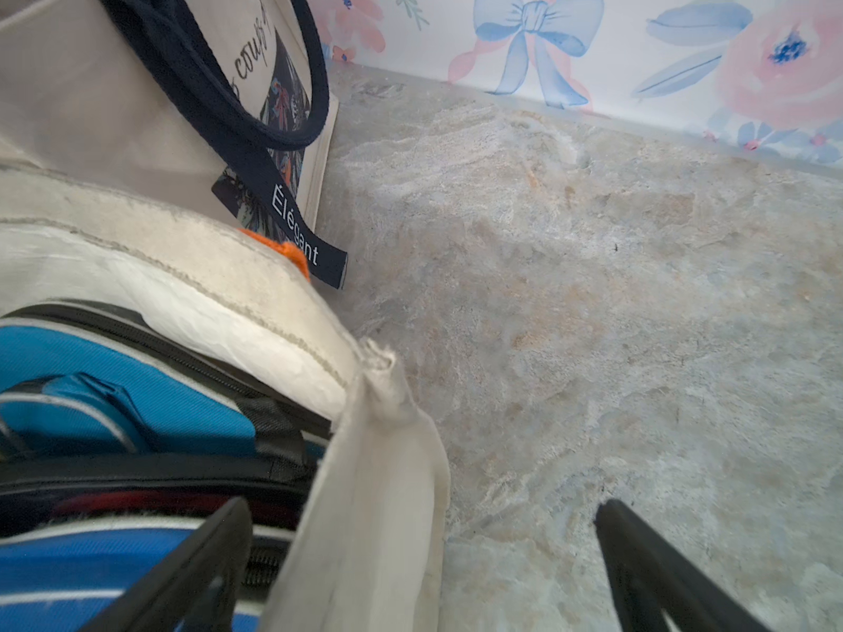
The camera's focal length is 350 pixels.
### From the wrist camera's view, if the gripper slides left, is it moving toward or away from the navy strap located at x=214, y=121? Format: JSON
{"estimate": "toward"}

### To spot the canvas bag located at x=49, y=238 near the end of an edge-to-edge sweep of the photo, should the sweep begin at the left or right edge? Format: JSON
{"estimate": "right"}

